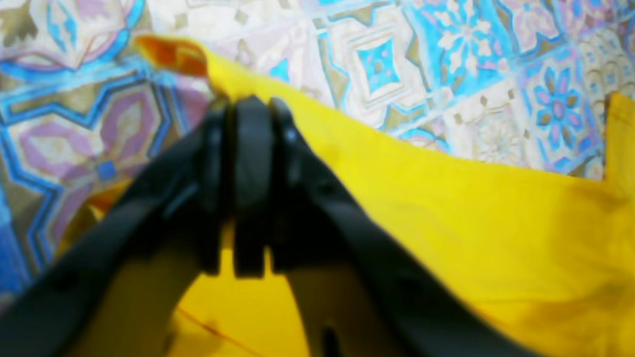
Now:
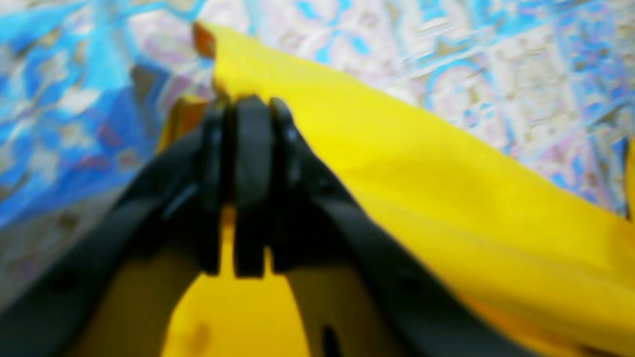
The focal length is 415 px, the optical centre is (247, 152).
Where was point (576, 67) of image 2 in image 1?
[541, 121]
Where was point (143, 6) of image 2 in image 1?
[27, 112]
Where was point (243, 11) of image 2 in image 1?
[154, 102]
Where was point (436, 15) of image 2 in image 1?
[387, 81]
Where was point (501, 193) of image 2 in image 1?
[456, 278]
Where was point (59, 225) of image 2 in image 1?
out of view
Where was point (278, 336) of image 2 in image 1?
out of view
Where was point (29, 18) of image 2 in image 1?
out of view
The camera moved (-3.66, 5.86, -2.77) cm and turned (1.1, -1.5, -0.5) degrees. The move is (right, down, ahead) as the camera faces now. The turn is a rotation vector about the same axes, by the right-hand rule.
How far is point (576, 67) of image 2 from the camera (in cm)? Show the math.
Same point in image 1: (541, 121)
Lens distortion: small
With the camera's turn undone = (541, 121) rotated by (-1.1, 1.5, 0.5) degrees = (557, 131)
Shift in y = 131 - 67 = 64 px
Pixels from centre = 131 - 152 = -21 px
Depth = (focal length × move down - pixels from centre × move ahead) / shift = (415 × 5.86 - (-21) × (-2.77)) / 64 = (2431.9 - 58.17) / 64 = 2373.73 / 64 = 37.1 cm
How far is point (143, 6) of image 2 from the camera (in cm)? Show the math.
Same point in image 1: (27, 112)
Lens distortion: small
With the camera's turn undone = (27, 112) rotated by (-1.1, 1.5, 0.5) degrees = (41, 119)
Shift in y = 119 - 6 = 113 px
Pixels from centre = 119 - 152 = -33 px
Depth = (focal length × move down - pixels from centre × move ahead) / shift = (415 × 5.86 - (-33) × (-2.77)) / 113 = (2431.9 - 91.41) / 113 = 2340.49 / 113 = 20.7 cm
